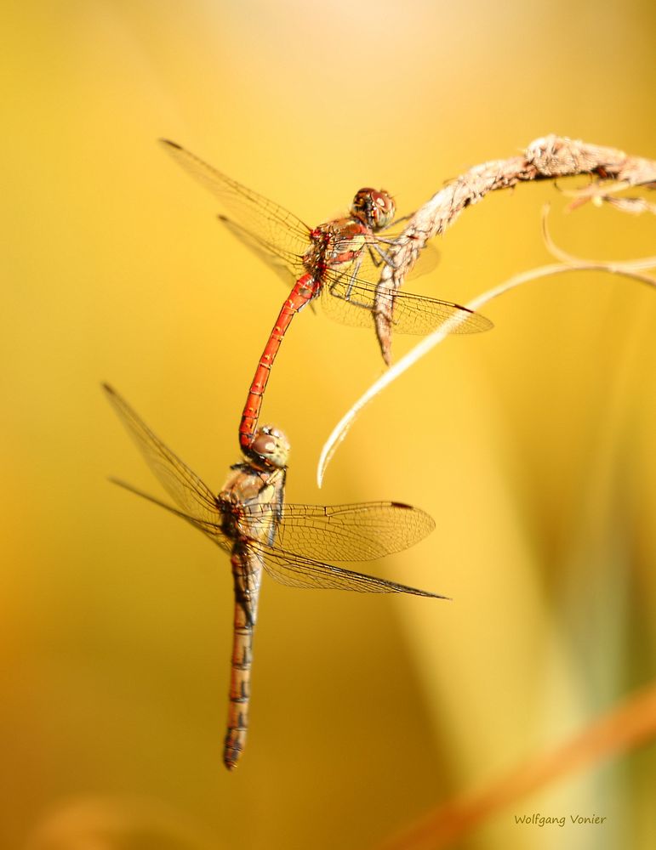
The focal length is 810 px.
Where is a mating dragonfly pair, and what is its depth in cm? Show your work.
Location: (266, 447)
Endpoints: (232, 766), (360, 192)
Apparent span = sqrt((360 - 232)^2 + (766 - 192)^2) = 588 px
Actual span ≈ 7.1 cm
Depth = focal length * actual span / apparent span = 810 * 7.1 / 588 = 9.8 cm
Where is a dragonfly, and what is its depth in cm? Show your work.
Location: (273, 537)
Endpoints: (103, 388), (443, 598)
Apparent span = sqrt((443 - 103)^2 + (598 - 388)^2) = 400 px
Actual span ≈ 4.8 cm
Depth = focal length * actual span / apparent span = 810 * 4.8 / 400 = 9.7 cm
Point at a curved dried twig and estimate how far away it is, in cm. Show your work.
Location: (475, 306)
Endpoints: (319, 456), (653, 257)
Apparent span = sqrt((653 - 319)^2 + (456 - 257)^2) = 389 px
Actual span ≈ 3.8 cm
Depth = focal length * actual span / apparent span = 810 * 3.8 / 389 = 7.9 cm
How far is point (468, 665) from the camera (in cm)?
12.3
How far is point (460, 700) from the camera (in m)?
0.123
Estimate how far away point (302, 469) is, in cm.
14.7
